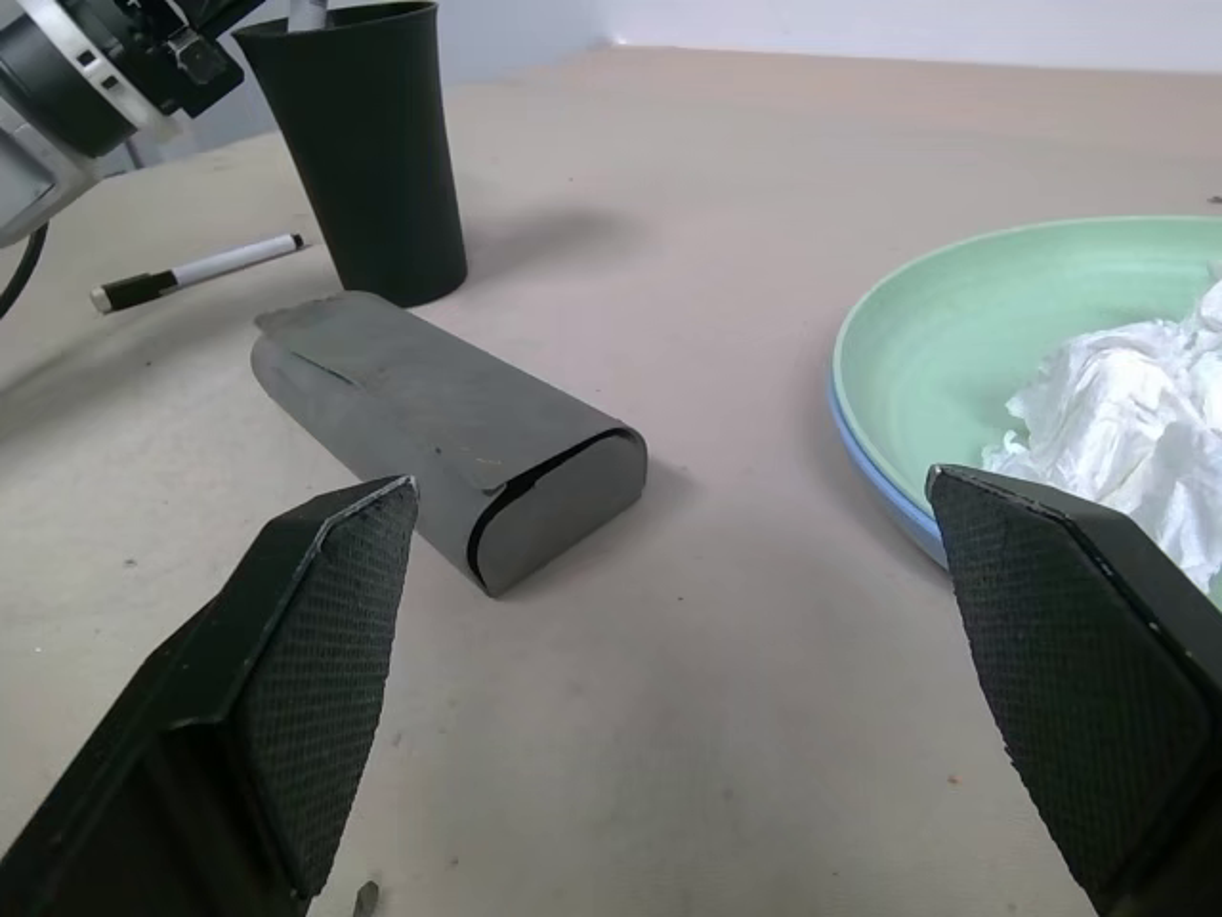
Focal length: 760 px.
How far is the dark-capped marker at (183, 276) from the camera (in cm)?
38.5
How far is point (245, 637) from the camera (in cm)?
6.2
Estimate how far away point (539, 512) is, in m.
0.19
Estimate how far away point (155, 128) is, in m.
0.29
